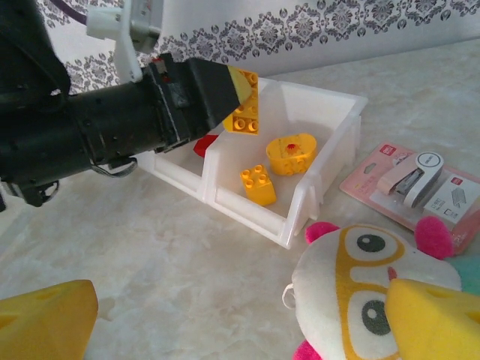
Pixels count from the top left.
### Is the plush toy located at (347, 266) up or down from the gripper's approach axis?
down

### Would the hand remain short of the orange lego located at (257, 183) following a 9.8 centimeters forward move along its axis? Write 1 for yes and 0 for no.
1

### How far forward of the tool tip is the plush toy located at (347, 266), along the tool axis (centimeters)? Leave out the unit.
9.9

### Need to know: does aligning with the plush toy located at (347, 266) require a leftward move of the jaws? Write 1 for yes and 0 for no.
0

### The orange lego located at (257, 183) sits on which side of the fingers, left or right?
right

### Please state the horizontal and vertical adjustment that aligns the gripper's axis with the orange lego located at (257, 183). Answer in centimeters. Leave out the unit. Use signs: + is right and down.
(2.0, 7.6)

